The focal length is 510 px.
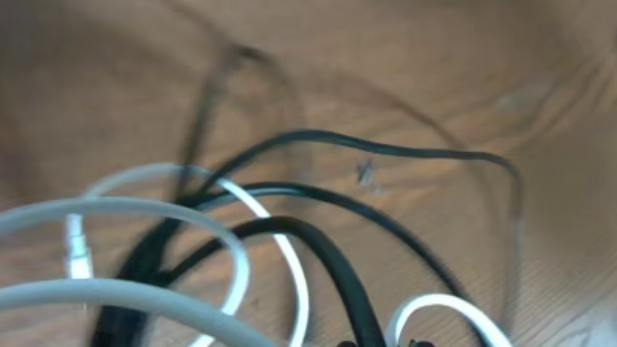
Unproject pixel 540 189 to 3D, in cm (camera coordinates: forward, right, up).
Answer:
(42.5, 20.7, -1.4)

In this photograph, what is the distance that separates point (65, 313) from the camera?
0.822ft

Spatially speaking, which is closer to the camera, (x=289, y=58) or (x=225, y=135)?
(x=225, y=135)

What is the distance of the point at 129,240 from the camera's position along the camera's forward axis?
0.884 ft

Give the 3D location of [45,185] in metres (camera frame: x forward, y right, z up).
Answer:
(0.259, -0.122, -0.006)

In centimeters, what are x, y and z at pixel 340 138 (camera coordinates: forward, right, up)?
(33.9, 2.2, 2.3)

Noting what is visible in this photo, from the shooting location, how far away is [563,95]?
468mm

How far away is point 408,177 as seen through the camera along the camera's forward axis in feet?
1.18

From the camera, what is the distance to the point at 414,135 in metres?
0.37

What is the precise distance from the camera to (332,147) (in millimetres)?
335

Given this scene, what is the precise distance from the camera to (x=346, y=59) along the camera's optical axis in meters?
0.35

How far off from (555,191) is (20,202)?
402mm

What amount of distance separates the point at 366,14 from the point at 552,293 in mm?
280

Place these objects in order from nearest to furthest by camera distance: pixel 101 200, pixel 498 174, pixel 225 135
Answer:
pixel 101 200 → pixel 225 135 → pixel 498 174

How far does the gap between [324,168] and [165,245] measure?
0.368 feet

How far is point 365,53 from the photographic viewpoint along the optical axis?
1.193 ft

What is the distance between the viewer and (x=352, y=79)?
13.93 inches

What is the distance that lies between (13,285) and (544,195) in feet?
1.28

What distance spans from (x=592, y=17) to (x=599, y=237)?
24.9cm

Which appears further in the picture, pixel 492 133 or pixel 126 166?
pixel 492 133

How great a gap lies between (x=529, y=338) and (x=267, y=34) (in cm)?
30.7

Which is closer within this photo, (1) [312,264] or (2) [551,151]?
(1) [312,264]

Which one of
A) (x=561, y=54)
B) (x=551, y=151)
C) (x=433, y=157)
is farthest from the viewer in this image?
(x=561, y=54)
